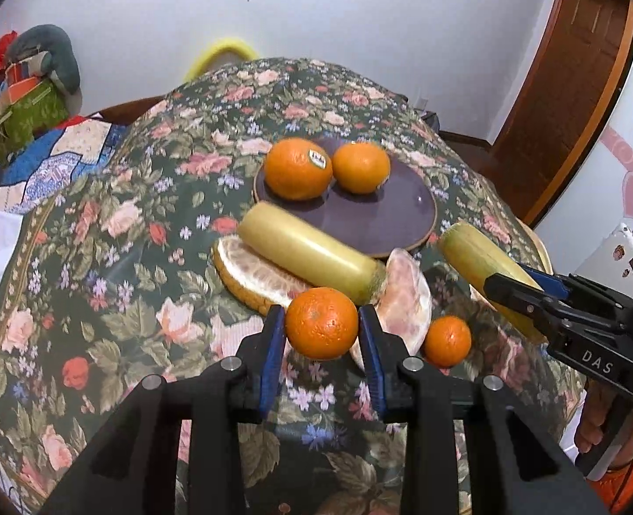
Say how much deeper point [421, 305] sits than point [350, 472].
around 1.9 inches

Say how much deeper point [314, 152] sits than the tangerine at [322, 328].
around 5.2 inches

Say how much deeper point [249, 93] sits than point [167, 169].
around 7.5 inches

